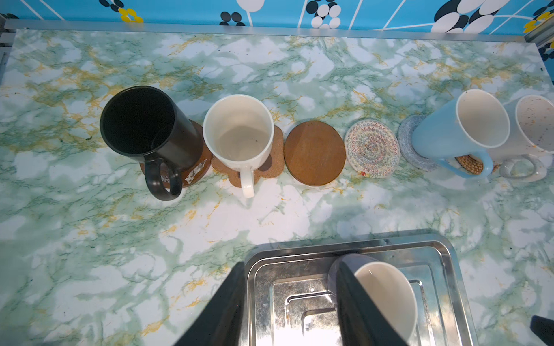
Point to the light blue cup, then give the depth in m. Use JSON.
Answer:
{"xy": [443, 135], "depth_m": 0.290}

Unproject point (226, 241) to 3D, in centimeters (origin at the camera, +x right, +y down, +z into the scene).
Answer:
(-9.3, 11.5, 30.0)

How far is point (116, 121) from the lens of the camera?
0.229m

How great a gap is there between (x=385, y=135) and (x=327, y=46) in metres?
0.209

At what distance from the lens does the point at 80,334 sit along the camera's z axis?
25.7 cm

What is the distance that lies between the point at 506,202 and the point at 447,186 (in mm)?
121

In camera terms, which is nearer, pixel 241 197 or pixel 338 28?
pixel 241 197

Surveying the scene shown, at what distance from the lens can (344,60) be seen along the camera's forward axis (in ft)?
1.319

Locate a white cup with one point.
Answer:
(238, 131)

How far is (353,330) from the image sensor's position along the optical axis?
0.233 feet

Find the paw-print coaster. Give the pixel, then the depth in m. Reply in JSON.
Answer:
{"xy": [269, 167], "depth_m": 0.330}

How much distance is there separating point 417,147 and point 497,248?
21.6cm

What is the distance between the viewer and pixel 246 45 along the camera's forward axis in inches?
15.15

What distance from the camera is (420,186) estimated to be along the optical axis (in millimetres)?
355

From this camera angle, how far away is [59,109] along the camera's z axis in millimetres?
315

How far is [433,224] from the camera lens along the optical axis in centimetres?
34.1

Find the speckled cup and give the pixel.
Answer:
(534, 125)

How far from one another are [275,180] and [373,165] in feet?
0.582

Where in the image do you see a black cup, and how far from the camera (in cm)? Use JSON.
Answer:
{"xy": [143, 125], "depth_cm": 27.1}

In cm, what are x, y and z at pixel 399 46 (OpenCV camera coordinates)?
(24.8, -23.7, 42.6)

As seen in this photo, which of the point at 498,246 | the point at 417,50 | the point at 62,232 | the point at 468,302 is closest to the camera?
the point at 62,232

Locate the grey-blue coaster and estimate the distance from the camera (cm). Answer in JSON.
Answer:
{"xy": [407, 141], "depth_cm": 36.7}

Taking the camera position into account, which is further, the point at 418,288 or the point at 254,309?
the point at 418,288
